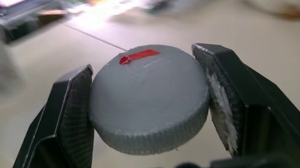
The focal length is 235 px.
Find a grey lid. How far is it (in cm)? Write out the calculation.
Location: (148, 97)
Opposite edges: (90, 106), (208, 93)
Size in pixels = √((208 − 90)² + (106 − 93)²) = 119 px
Real size ≈ 4.1 cm
Depth = focal length × real size ÷ size in pixels = 235 × 4.1 ÷ 119 = 8.1 cm
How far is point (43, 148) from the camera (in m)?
0.061
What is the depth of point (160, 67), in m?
0.091
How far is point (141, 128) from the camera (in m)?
0.072
